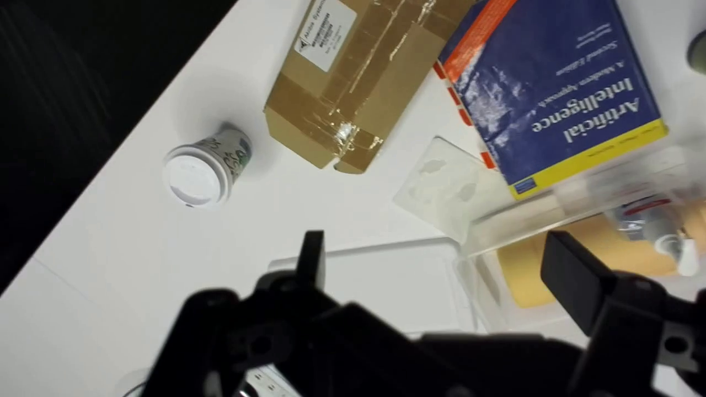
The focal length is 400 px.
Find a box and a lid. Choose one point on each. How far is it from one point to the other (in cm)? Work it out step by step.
Box: pixel (368, 43), depth ~ 46.4 cm
Lid: pixel (194, 177), depth ~ 51.0 cm
Difference in the image plane ~ 26.5 cm
Depth difference = 51.0 - 46.4 = 4.6 cm
Total distance = sqrt(difference in the image plane**2 + depth difference**2) = sqrt(26.5**2 + 4.6**2) = 26.9 cm
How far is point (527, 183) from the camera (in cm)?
53.1
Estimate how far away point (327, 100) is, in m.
0.51
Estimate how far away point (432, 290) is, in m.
0.68
